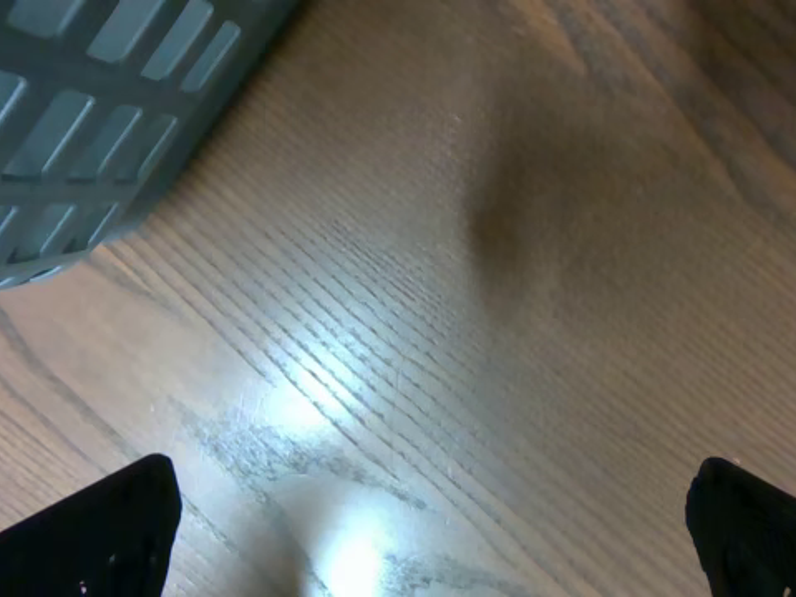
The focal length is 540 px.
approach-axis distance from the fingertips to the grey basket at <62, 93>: 6.3 cm
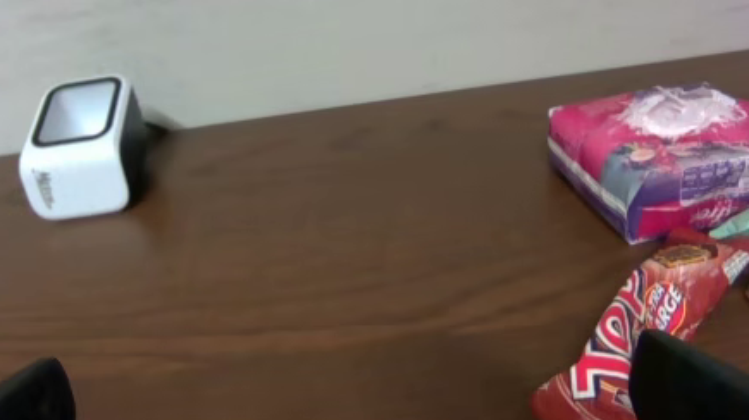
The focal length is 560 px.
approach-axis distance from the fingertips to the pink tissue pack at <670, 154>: 25.4 cm
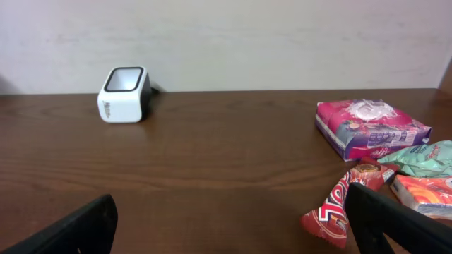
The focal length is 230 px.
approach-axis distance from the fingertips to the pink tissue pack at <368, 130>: 23.8 cm
